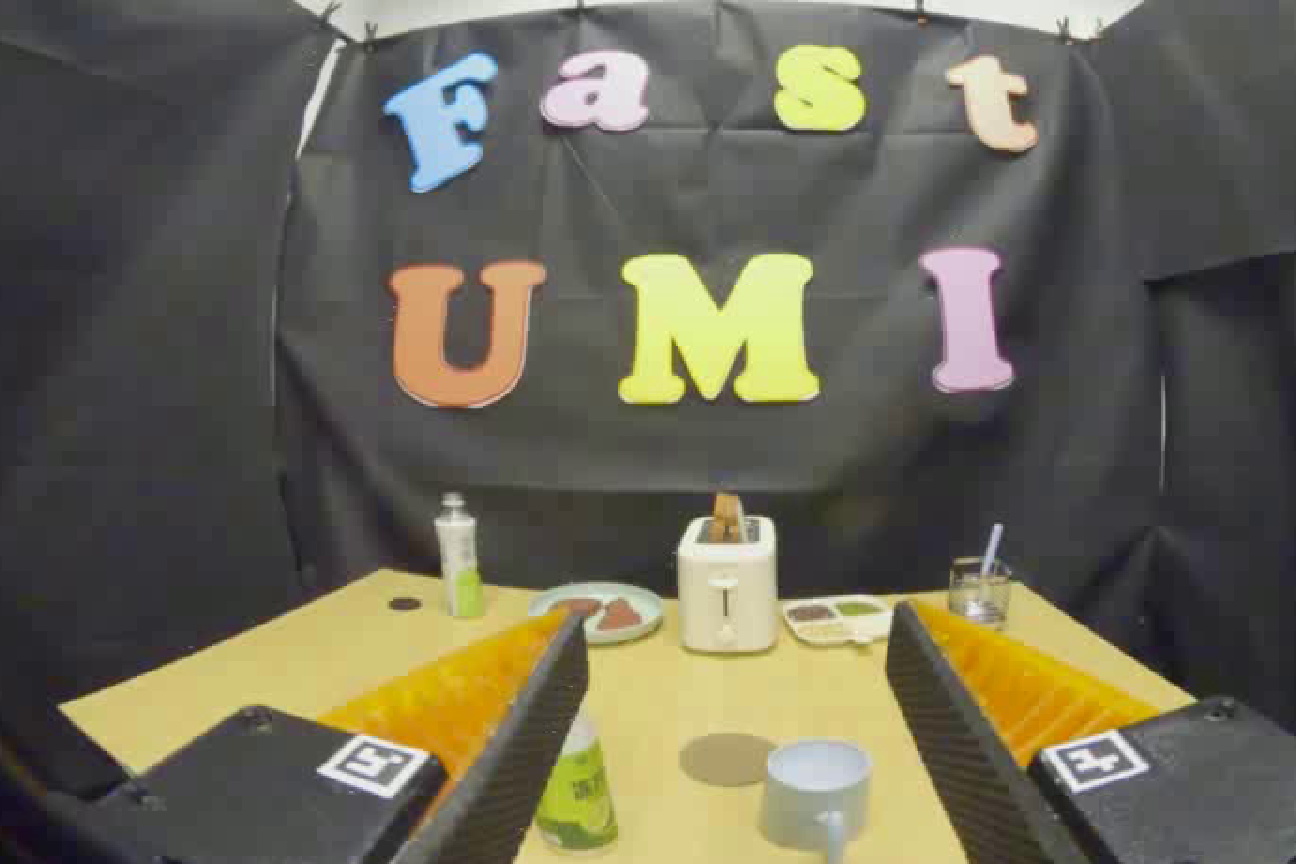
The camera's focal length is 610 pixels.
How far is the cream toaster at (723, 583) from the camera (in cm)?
74.7
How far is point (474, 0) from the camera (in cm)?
111.5
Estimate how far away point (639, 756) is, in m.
0.437
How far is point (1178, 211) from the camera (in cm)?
89.5
